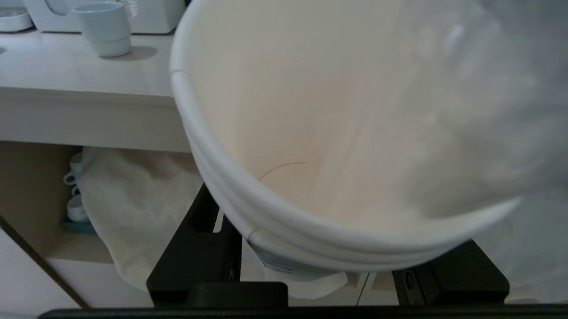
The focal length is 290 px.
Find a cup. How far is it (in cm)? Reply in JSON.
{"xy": [103, 21], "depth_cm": 46.2}
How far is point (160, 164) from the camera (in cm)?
73.3
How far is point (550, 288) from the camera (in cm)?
67.1
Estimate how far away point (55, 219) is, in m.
0.78
